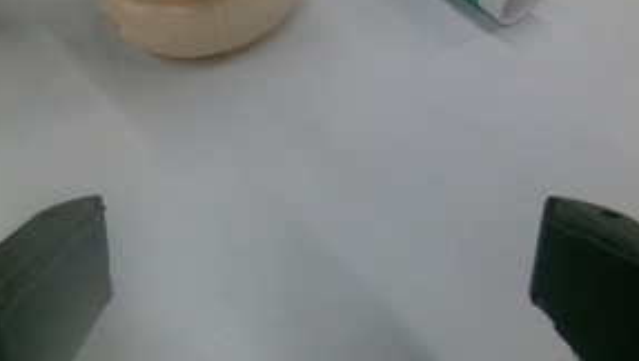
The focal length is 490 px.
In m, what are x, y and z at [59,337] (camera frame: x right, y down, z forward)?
(-0.040, 0.024, 0.071)

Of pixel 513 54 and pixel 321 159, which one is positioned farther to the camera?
pixel 513 54

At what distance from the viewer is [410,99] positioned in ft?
0.683

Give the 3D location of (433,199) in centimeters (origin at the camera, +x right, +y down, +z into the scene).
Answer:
(4.1, 0.7, 17.9)

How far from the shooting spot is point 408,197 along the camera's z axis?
0.180 metres

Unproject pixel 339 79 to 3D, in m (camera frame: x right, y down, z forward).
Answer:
(0.008, -0.045, 0.218)

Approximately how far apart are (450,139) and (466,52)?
5.1 centimetres

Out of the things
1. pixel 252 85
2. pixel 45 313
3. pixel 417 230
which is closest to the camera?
pixel 45 313

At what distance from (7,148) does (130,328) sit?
11.1 centimetres

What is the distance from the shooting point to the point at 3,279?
0.062 metres

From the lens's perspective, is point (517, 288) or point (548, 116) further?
point (548, 116)

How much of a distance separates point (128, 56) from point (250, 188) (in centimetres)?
10.7

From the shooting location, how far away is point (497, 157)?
0.619 feet

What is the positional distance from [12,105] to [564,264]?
238mm

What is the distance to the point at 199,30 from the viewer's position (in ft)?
0.691

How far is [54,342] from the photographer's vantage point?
7.0 centimetres

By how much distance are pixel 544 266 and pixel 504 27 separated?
0.562ft

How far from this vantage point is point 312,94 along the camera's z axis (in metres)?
0.213

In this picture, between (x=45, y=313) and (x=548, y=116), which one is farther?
(x=548, y=116)

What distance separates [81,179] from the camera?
192 millimetres

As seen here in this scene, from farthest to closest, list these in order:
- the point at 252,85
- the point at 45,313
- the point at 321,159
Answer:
the point at 252,85
the point at 321,159
the point at 45,313

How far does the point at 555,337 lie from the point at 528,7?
150 mm

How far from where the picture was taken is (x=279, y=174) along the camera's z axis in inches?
7.44
